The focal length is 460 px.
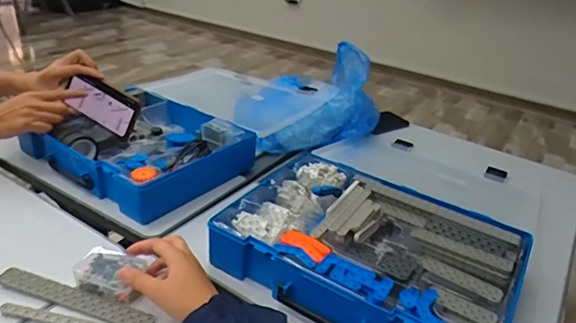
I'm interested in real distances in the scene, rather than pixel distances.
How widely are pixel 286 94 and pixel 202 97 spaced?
231 millimetres

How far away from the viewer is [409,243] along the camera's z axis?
0.592 meters

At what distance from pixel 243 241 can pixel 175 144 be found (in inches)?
11.02

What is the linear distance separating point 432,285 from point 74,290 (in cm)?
41.9

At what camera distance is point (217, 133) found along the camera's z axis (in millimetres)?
761

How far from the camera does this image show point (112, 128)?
80.2 cm

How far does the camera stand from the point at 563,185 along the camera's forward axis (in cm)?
88.9

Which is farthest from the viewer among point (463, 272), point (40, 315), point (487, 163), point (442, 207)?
point (487, 163)

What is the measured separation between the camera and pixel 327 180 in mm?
705

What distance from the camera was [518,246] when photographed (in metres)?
0.596

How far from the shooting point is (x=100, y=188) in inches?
27.99

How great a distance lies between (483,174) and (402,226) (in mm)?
335

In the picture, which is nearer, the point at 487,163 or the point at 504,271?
the point at 504,271

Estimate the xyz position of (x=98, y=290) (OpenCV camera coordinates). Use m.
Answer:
(-0.222, 0.151, 0.534)

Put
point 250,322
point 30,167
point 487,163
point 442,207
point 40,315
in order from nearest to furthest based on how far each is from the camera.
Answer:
point 250,322, point 40,315, point 442,207, point 30,167, point 487,163

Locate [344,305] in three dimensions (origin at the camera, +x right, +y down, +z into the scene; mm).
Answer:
(62, 157, 498)

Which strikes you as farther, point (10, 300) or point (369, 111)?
point (369, 111)

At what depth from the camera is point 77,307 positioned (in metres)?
0.520

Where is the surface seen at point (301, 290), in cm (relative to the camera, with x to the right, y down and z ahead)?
(1.6, 14.9, 53.0)

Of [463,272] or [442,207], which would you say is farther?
[442,207]

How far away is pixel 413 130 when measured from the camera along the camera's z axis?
3.313 feet

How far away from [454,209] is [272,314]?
0.322m

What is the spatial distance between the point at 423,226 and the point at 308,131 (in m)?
0.341
